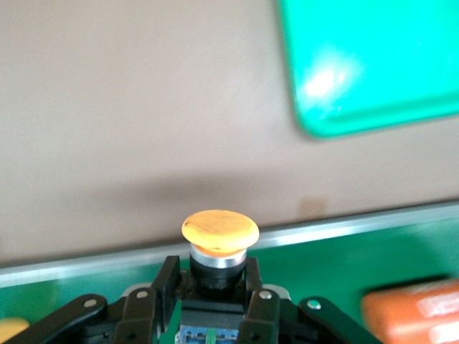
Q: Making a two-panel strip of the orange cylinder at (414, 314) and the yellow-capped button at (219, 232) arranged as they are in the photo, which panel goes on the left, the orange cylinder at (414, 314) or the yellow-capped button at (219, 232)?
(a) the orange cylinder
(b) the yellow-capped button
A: b
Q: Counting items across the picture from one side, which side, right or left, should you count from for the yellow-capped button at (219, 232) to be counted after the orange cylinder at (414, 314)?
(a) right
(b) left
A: a
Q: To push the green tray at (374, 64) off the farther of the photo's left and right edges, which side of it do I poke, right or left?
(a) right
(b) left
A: a
